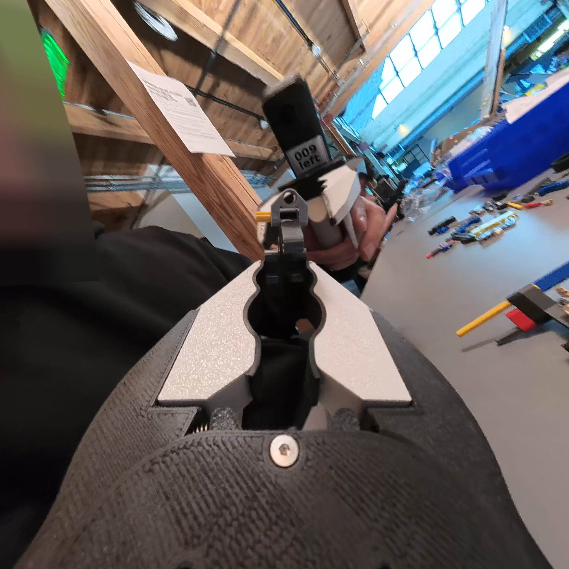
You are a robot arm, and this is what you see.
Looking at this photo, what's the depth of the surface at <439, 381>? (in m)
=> 0.068 m.
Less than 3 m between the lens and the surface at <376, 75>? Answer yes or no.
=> No.
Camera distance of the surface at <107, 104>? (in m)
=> 2.487 m.
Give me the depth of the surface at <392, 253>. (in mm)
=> 649 mm.
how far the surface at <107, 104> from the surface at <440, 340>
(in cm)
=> 358.3 cm.
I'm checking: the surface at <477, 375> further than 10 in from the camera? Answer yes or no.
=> No.
